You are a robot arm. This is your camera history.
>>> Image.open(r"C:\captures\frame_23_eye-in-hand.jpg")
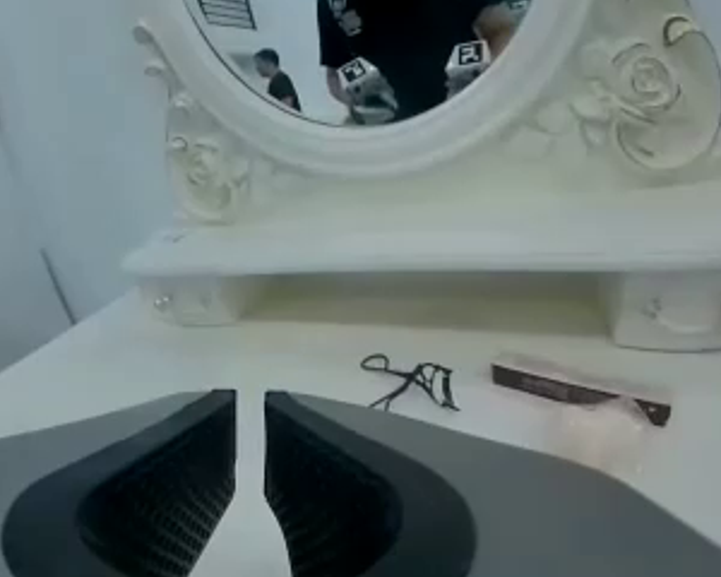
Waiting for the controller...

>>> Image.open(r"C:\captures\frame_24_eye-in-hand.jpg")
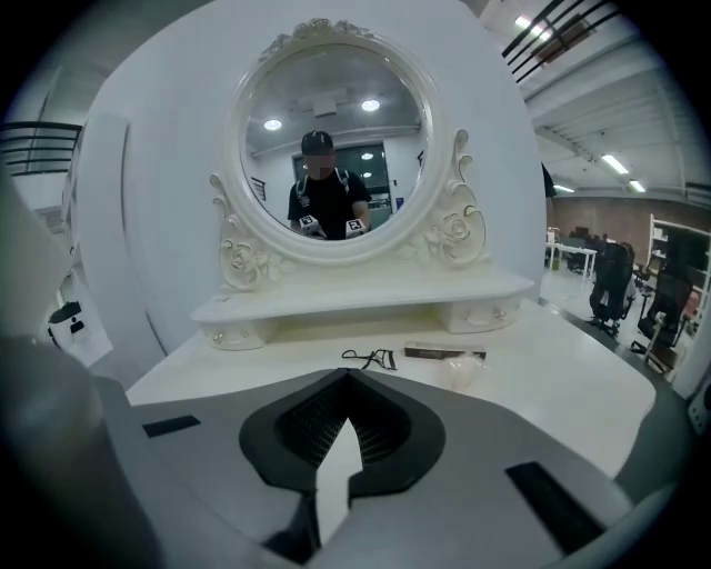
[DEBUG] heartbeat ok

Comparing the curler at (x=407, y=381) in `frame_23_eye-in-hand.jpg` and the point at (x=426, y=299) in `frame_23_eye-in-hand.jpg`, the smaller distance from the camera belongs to the curler at (x=407, y=381) in `frame_23_eye-in-hand.jpg`.
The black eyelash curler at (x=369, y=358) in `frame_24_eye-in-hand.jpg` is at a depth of 10.5 inches.
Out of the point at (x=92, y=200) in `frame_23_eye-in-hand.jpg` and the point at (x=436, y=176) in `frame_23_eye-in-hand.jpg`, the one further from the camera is the point at (x=92, y=200) in `frame_23_eye-in-hand.jpg`.
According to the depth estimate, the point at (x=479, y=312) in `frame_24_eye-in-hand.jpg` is 10.3 inches from the camera.
